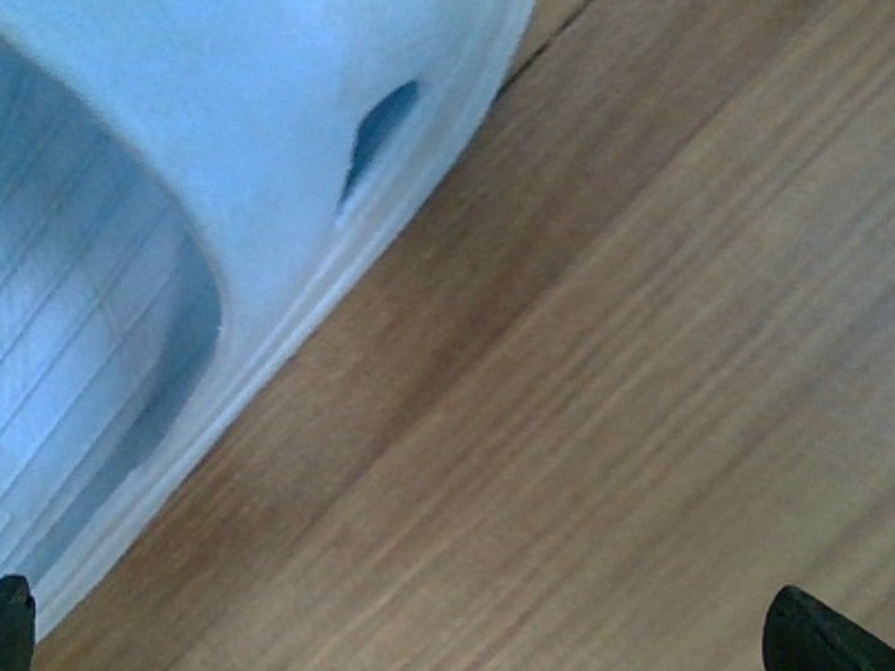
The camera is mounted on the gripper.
the slide located at [109, 202] offset left or right of the jaws (millimetres) = left: 52
forward fingertip travel left to the slide located at [109, 202] (millimetres) = 96
Wrist image vertical direction from the tool axis for the slide located at [109, 202] = up
